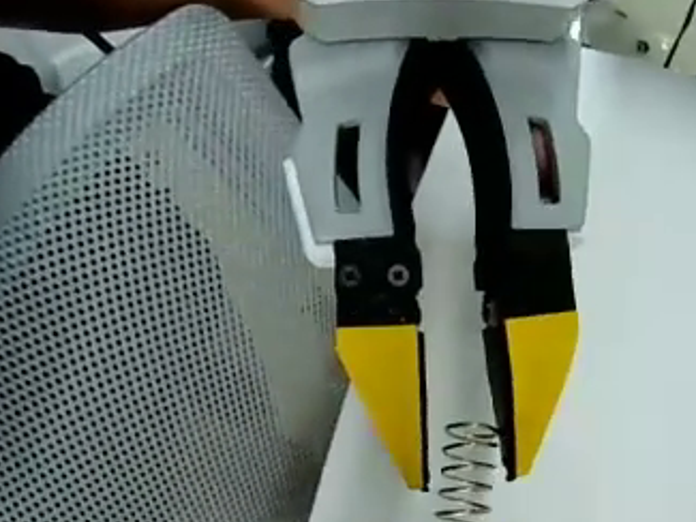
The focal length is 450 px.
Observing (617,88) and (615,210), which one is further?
(617,88)

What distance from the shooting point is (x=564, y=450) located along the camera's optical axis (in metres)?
0.18

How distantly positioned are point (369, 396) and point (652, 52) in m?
2.36

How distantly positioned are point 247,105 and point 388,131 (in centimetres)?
10.1

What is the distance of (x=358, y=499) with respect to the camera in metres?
0.19

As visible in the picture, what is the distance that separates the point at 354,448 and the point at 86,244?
0.15m

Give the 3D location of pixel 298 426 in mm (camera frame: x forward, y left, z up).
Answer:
(224, 28, -84)

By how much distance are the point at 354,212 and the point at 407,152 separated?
0.077 feet

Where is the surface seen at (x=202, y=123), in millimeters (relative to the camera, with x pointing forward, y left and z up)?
(179, 63, 59)

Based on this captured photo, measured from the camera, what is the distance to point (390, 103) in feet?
0.39

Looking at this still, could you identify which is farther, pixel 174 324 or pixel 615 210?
pixel 615 210

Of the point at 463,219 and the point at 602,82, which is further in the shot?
the point at 602,82

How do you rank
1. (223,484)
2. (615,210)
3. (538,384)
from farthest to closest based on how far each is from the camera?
1. (615,210)
2. (223,484)
3. (538,384)

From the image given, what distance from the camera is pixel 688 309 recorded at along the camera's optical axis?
20.3 centimetres

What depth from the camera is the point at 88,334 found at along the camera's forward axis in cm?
15.2

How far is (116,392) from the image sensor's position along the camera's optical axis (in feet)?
0.52

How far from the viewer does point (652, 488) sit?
0.15 meters

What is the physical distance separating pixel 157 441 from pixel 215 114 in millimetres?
139

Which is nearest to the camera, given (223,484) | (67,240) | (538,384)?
(538,384)

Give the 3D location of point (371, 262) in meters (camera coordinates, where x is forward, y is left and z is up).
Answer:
(0.114, -0.006, 0.000)

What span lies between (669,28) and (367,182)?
267.7 cm

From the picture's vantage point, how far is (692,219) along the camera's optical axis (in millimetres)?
238

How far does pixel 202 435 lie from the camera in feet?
0.62
